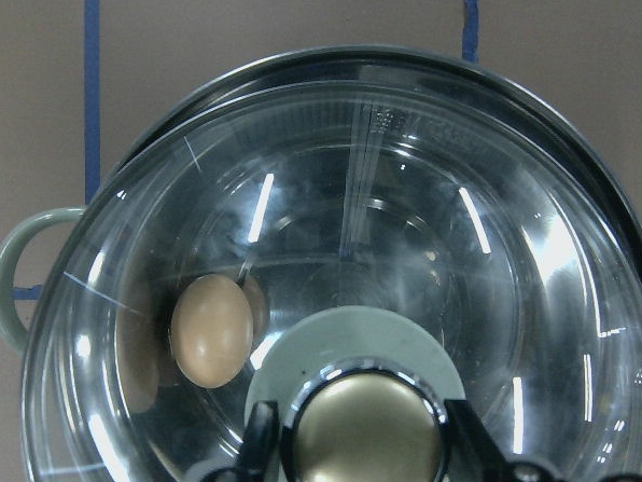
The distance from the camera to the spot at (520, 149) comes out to 0.20 meters.
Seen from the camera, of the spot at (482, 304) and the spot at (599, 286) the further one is the spot at (482, 304).
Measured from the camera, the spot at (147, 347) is 0.23 meters away.
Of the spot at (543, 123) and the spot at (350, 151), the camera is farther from the spot at (350, 151).
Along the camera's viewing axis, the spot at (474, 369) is 0.28 meters out.
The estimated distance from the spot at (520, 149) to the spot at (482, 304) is 0.10 meters.
